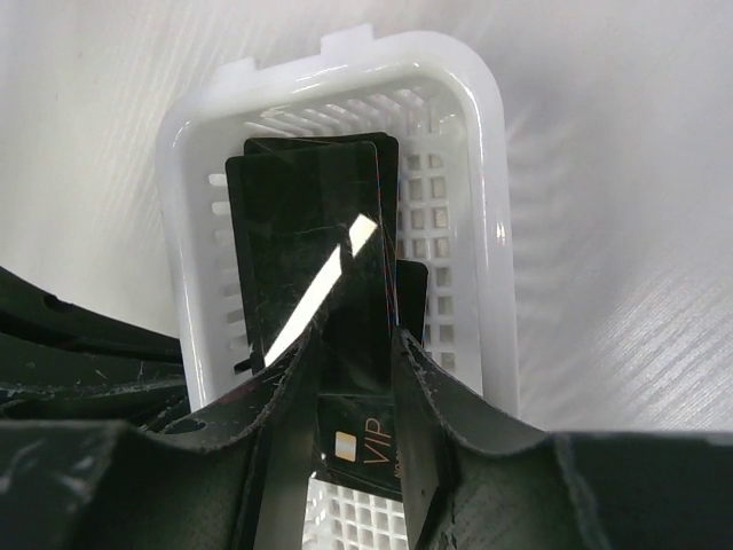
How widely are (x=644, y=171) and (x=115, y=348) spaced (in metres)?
0.164

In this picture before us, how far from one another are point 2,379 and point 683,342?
0.588ft

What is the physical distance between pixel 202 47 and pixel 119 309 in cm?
13.1

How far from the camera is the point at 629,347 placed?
0.127 m

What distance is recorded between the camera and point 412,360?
112 mm

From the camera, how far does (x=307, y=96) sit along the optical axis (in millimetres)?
117

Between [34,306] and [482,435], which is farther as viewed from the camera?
[34,306]

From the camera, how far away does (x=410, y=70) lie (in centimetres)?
10.4

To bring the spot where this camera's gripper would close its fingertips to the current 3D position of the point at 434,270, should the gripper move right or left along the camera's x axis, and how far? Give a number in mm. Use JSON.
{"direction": "right", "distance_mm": 25}

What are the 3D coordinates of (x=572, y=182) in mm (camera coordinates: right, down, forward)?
(57, -27, 125)

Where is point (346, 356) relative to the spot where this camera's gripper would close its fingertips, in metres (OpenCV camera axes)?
(-0.003, 0.005, -0.003)

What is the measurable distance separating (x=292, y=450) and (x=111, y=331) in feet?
0.309

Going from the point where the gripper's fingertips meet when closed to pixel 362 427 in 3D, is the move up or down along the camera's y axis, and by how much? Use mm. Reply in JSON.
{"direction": "down", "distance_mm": 31}

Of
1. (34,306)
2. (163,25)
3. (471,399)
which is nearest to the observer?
(471,399)

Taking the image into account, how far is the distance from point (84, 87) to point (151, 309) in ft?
0.347

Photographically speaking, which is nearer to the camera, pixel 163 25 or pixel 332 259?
pixel 332 259

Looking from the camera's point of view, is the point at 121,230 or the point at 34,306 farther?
the point at 121,230

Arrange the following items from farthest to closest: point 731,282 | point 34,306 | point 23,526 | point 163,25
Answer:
point 163,25 > point 34,306 > point 731,282 > point 23,526

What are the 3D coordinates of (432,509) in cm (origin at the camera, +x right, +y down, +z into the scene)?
(1.0, 3.4, 6.6)

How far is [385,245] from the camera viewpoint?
5.38 inches

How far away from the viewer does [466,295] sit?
0.142m

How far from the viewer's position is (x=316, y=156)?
0.440 ft

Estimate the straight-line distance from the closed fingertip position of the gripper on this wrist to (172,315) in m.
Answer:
0.103

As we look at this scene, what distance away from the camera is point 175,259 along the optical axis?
144mm

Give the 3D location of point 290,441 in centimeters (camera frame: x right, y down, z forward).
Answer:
(-1.4, 3.0, 8.3)

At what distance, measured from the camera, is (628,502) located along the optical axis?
1.21 inches

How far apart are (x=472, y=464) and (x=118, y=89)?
0.705 feet
